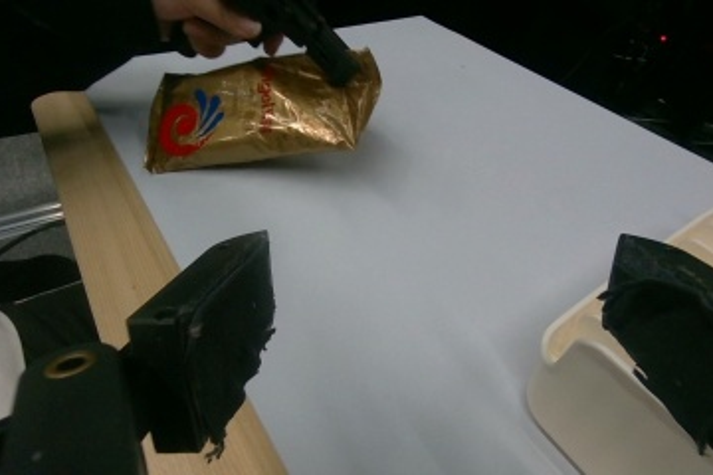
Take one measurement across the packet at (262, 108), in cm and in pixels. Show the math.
Real size ≈ 19.8 cm
Endpoints: (150, 123), (379, 94)
Apparent size = sqrt((379 - 150)^2 + (123 - 94)^2) = 231 px
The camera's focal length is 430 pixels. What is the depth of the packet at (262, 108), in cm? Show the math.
Distance from the camera = focal length * real size / apparent size = 430 * 19.8 / 231 = 36.9 cm
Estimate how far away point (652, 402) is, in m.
0.149
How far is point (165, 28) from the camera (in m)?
0.325
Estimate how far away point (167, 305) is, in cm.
6.5
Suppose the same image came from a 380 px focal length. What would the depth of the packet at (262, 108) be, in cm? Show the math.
Distance from the camera = focal length * real size / apparent size = 380 * 19.8 / 231 = 32.6 cm
